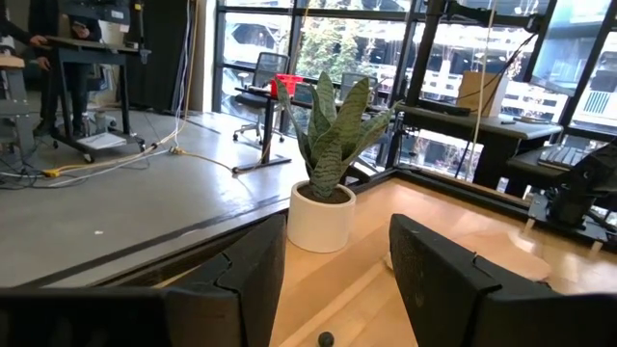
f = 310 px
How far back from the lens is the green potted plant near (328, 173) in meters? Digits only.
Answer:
0.43
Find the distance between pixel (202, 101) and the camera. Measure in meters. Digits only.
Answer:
4.73
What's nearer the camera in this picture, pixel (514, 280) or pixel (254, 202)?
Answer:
pixel (514, 280)
